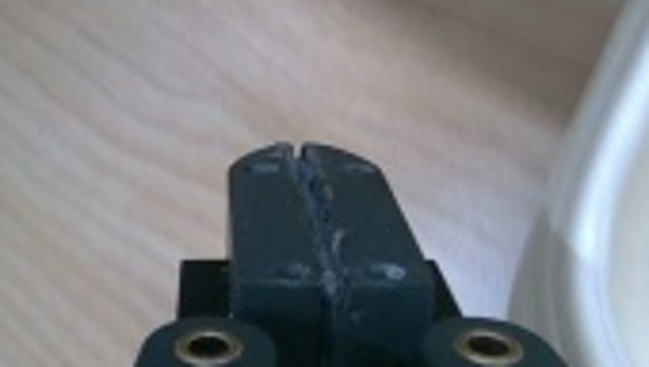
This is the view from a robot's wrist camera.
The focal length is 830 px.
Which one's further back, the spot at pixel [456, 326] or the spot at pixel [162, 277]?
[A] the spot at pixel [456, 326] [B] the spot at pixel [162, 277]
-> B
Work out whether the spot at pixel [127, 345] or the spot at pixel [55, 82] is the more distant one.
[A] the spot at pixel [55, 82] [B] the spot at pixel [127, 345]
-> A
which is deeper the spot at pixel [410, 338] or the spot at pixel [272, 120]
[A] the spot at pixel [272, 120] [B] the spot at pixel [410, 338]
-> A
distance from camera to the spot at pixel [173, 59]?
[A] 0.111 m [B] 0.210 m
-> B
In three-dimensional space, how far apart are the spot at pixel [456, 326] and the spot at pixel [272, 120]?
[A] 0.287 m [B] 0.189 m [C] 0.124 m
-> C
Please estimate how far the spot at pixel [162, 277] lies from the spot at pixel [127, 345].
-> 0.017 m
